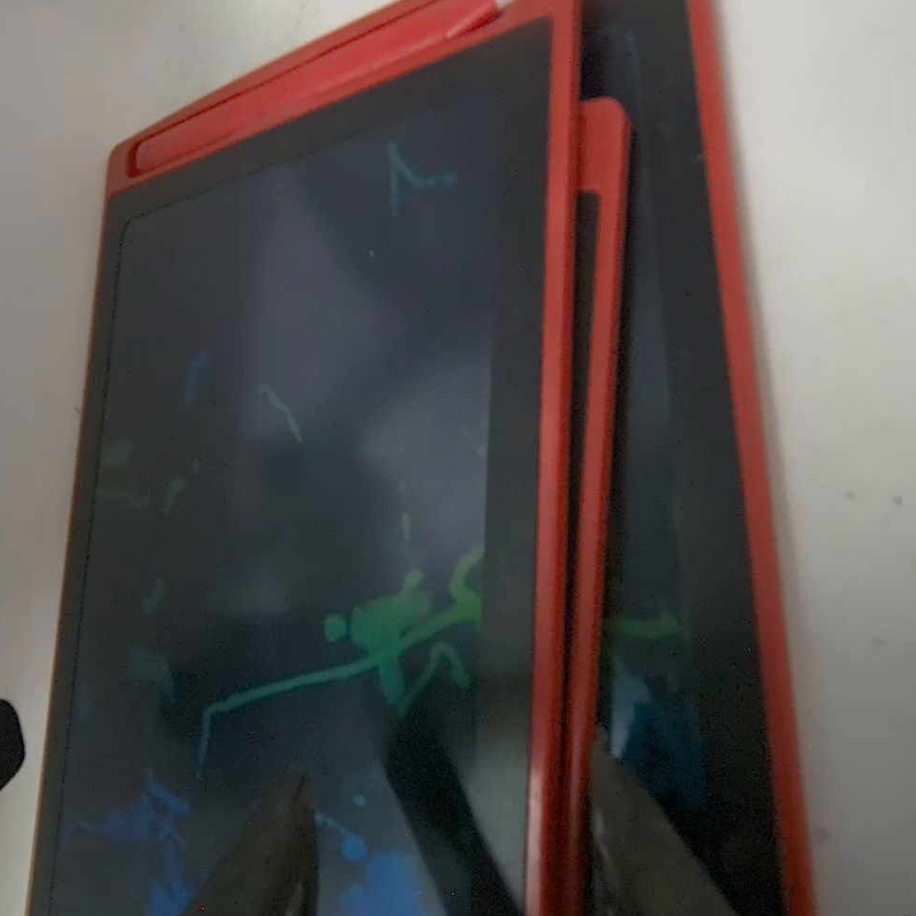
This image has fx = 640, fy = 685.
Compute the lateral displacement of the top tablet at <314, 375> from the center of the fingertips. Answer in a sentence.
Compared with the fingertips, the top tablet at <314, 375> sits off to the side by 27 millimetres left.

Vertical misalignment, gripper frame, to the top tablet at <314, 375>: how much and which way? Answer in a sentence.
Viewed through the wrist-mounted camera, the top tablet at <314, 375> is displaced vertically from the gripper's boresight by 42 millimetres up.

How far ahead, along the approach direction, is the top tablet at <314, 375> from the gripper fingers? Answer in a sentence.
Counting only the direction the gripper points, the top tablet at <314, 375> is ahead of the jaw tips by 57 millimetres.

